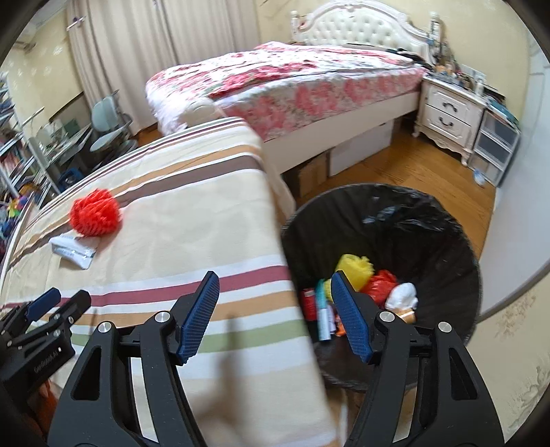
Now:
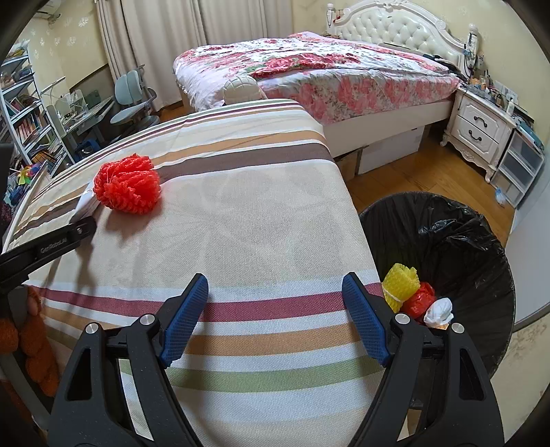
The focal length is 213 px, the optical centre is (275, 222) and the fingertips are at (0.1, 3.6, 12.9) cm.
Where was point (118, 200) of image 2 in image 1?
[90, 224]
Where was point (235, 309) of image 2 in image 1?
[170, 291]
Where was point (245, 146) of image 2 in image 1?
[189, 167]
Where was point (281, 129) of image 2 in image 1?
[218, 148]
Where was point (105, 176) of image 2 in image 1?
[78, 208]
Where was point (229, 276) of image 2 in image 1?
[166, 269]
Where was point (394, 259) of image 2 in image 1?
[343, 251]
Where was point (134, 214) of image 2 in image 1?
[103, 232]
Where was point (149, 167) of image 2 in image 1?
[109, 196]
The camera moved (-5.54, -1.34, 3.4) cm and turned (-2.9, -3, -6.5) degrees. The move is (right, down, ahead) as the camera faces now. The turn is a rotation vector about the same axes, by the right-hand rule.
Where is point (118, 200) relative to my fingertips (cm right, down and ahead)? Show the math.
Match in image 1: (90, 224)
Lens distortion: too large to triangulate
Estimated depth ≈ 14.2 cm
Right of the camera ≈ -13.3 cm
Down from the camera ≈ -1.8 cm
From the fingertips = (right, down, depth) − fingertips = (-13.3, -1.8, 14.2) − (0.1, 3.6, 12.9) = (-13.4, -5.4, 1.3) cm
Between the fingers? no
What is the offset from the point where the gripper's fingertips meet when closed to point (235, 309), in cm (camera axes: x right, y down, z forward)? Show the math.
Match in image 1: (170, 291)
Lens distortion: too large to triangulate
Estimated depth ≈ 11.1 cm
Right of the camera ≈ -2.3 cm
Down from the camera ≈ 5.0 cm
From the fingertips = (right, down, depth) − fingertips = (-2.3, 5.0, 11.1) − (0.1, 3.6, 12.9) = (-2.4, 1.4, -1.8) cm
Between the fingers? maybe
